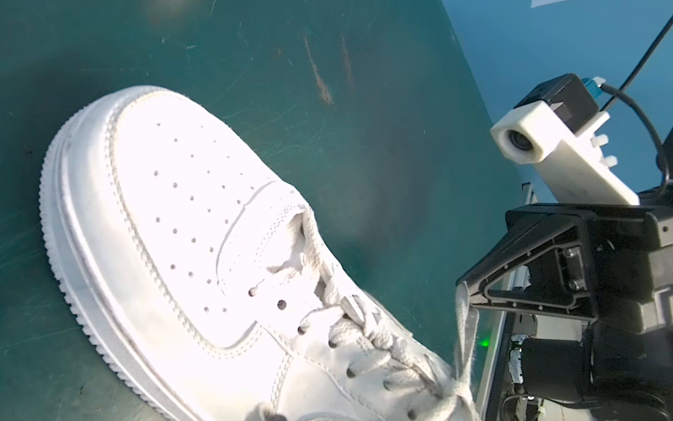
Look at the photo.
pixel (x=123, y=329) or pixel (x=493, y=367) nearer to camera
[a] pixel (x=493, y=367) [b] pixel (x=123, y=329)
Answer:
b
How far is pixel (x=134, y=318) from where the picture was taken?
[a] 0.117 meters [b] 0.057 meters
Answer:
a
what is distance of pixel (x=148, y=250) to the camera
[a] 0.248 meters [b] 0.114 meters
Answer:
b
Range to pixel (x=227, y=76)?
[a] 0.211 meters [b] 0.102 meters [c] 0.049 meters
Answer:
a
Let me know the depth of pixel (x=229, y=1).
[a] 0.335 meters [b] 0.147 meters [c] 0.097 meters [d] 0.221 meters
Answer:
d
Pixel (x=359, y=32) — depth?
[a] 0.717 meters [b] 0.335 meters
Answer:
b
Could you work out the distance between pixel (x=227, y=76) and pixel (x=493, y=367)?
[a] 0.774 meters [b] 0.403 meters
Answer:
b
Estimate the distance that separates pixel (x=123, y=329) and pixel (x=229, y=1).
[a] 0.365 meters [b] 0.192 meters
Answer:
b
